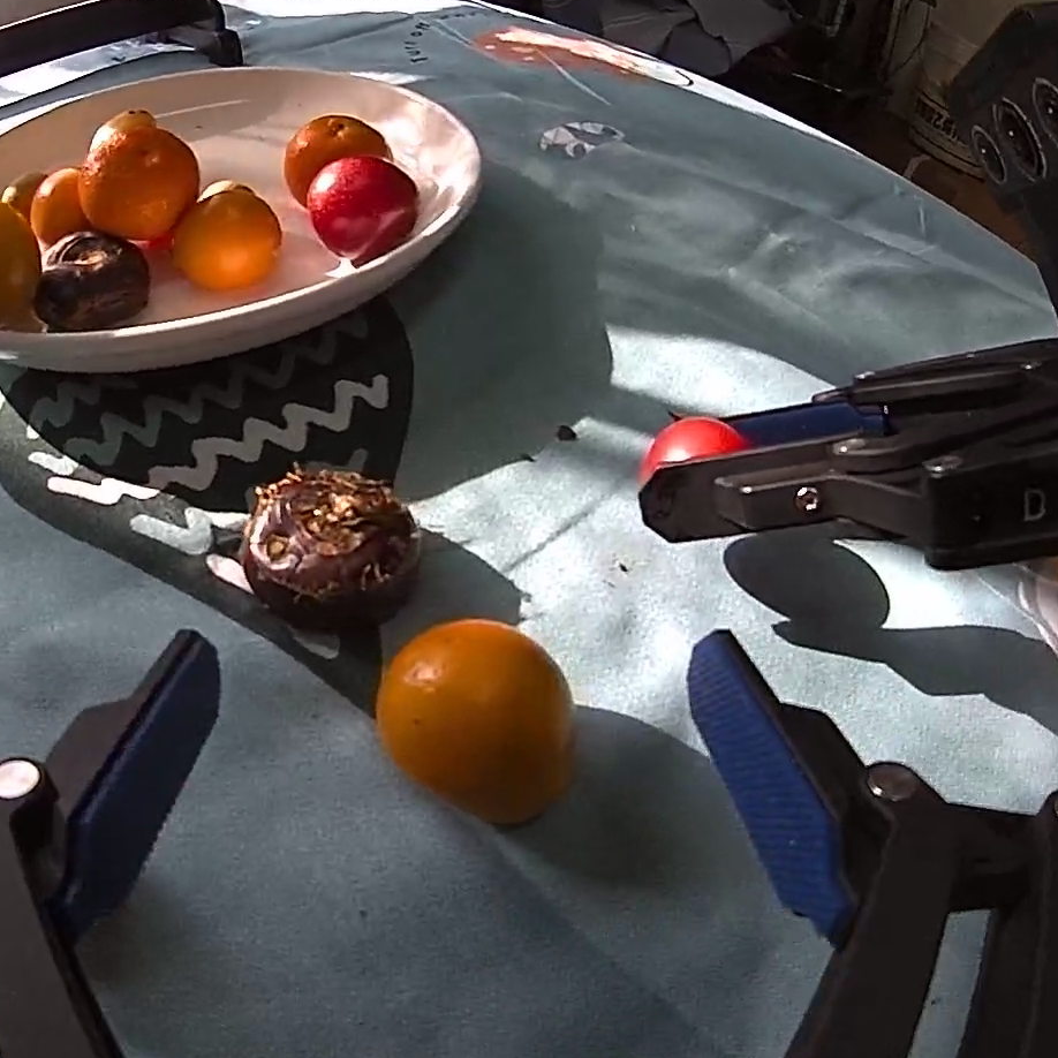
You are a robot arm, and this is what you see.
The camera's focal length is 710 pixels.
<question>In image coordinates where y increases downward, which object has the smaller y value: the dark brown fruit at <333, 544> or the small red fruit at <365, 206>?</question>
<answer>The small red fruit</answer>
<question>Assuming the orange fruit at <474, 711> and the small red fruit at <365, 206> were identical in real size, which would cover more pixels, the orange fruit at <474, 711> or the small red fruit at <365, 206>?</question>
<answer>The orange fruit</answer>
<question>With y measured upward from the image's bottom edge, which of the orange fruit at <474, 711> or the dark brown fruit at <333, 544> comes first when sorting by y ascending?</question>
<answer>The orange fruit</answer>
